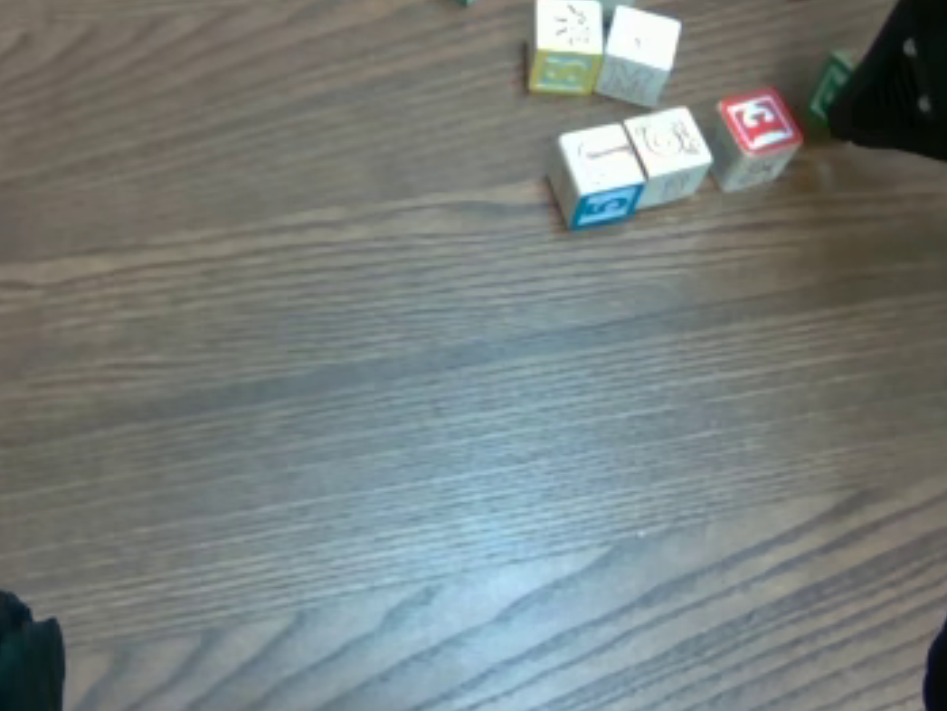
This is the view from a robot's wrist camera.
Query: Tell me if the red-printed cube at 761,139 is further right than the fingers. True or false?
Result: true
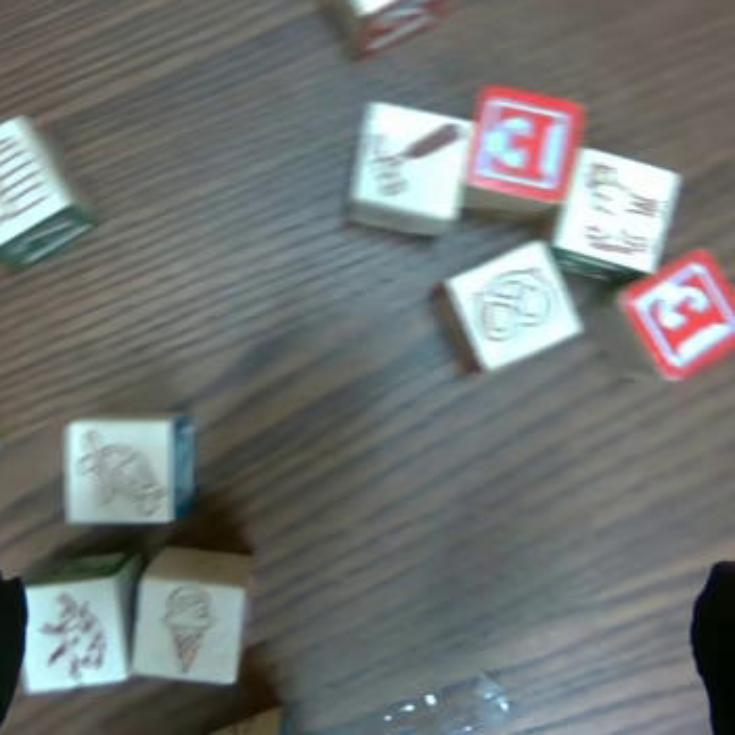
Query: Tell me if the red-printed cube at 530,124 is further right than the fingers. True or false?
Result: true
